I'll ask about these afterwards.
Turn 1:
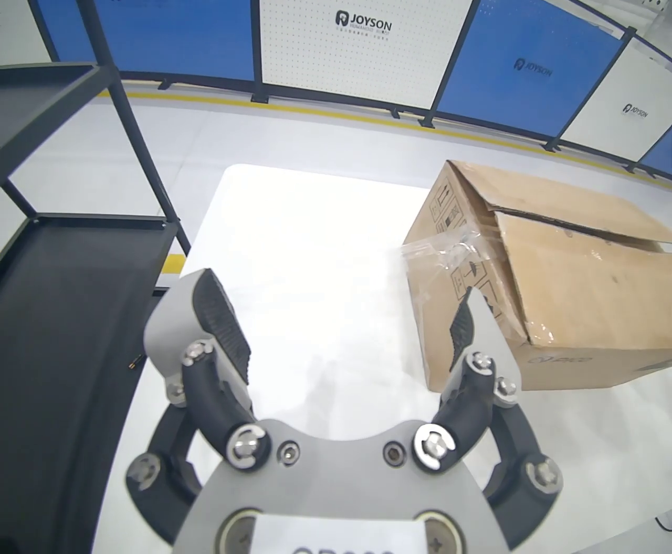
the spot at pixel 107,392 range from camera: 15.8 in
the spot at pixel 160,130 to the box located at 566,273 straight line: 85.4 in
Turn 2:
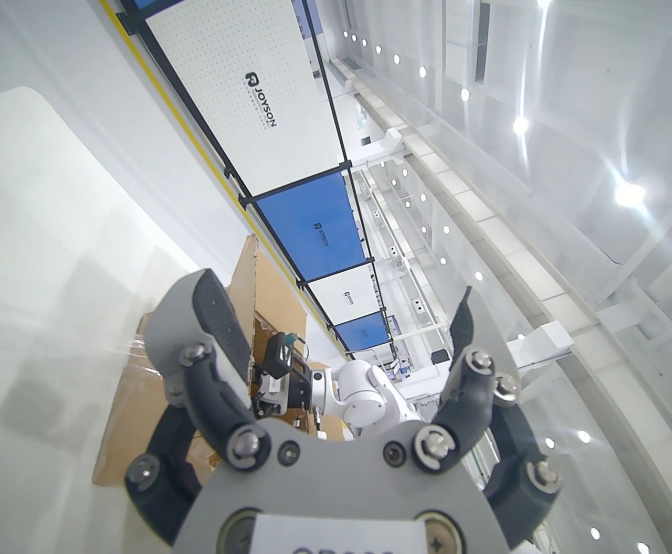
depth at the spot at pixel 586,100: 117.4 in
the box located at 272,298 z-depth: 20.2 in
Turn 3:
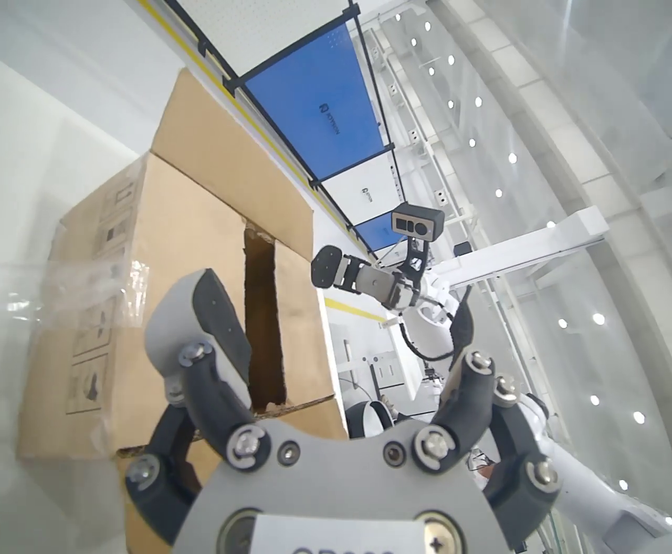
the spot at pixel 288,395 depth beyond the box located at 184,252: 3.5 in
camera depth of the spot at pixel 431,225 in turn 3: 12.5 in
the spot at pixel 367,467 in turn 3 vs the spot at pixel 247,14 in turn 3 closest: the spot at pixel 367,467 in turn 3
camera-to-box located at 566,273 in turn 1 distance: 8.5 in
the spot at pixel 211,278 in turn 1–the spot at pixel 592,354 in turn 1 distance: 11.4 in
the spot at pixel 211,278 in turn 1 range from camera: 4.1 in
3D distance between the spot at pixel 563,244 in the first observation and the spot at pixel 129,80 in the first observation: 114.5 in
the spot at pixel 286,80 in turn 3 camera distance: 80.9 in
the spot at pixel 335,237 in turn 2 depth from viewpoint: 123.0 in
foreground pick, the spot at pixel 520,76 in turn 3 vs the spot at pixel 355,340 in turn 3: the spot at pixel 355,340 in turn 3
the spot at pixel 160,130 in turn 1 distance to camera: 61.9 in
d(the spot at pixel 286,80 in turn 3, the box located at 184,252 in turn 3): 98.1 in
